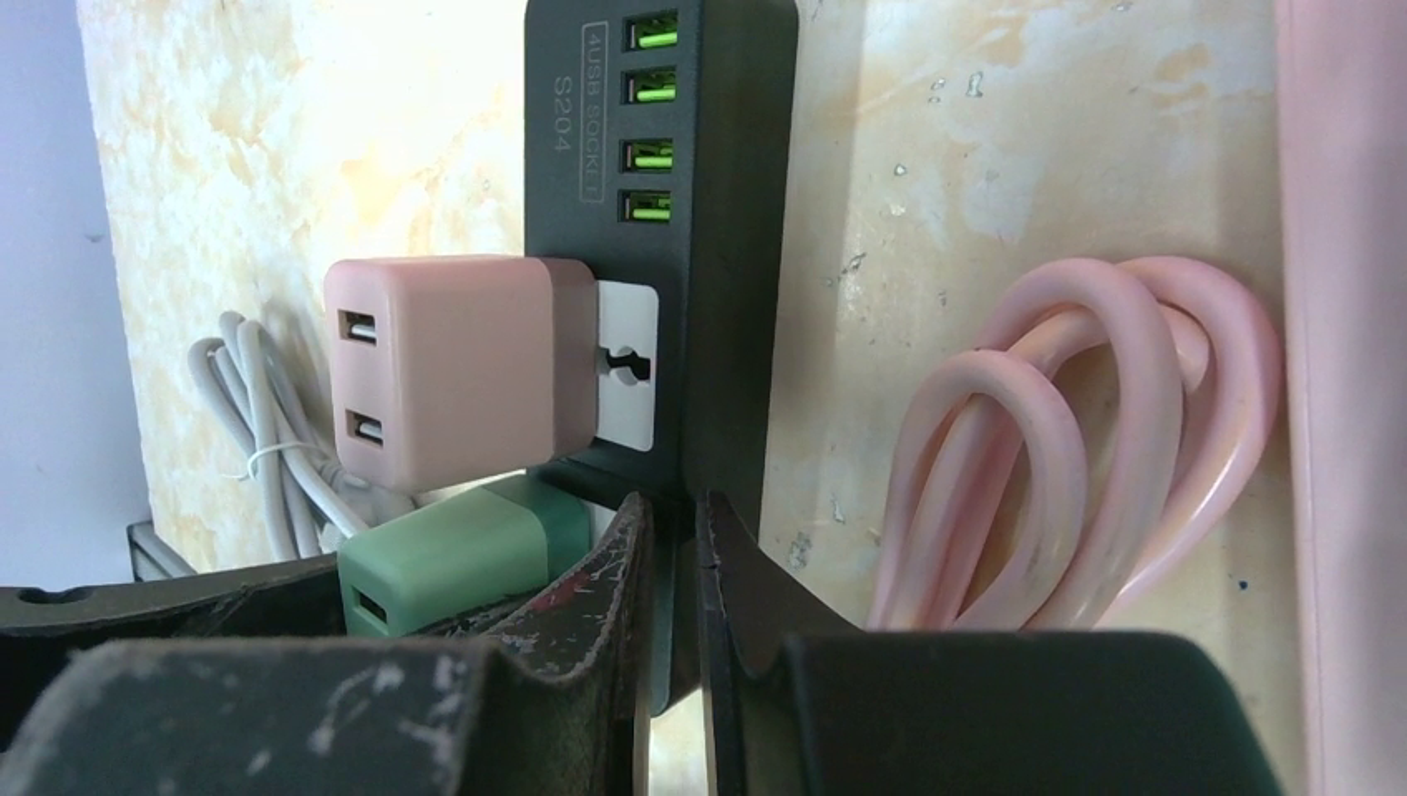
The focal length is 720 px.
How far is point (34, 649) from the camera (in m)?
0.106
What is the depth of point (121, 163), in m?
0.414
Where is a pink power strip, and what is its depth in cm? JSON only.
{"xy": [1341, 37], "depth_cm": 7.6}
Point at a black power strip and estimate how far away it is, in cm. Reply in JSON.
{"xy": [661, 75], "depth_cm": 13.2}
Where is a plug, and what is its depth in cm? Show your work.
Location: (467, 364)
Edges: (333, 379), (600, 362)
Size in the image = sqrt((600 - 333)**2 + (379 - 362)**2) = 268 px
Real size ~ 4.8 cm
Distance = focal length * real size / size in the image = 720 * 4.8 / 268 = 12.9 cm
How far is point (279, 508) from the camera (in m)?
0.268
